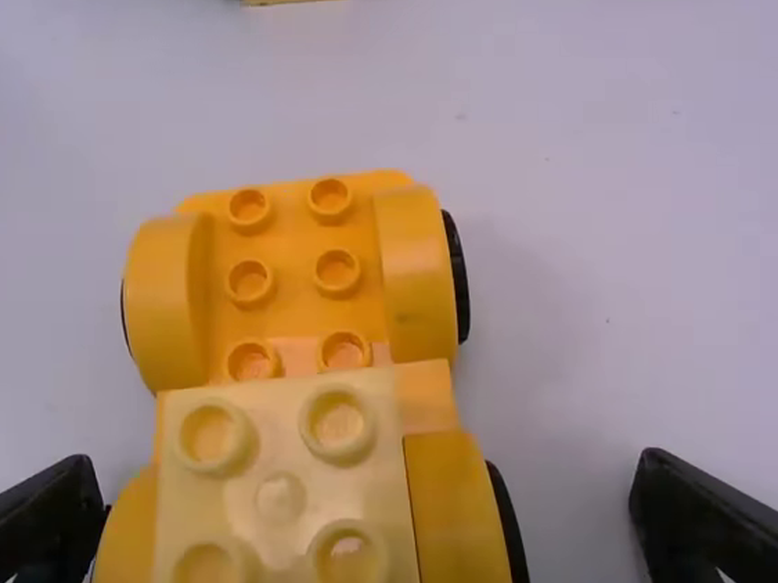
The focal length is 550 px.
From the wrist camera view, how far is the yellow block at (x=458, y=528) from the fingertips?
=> around 2.9 centimetres
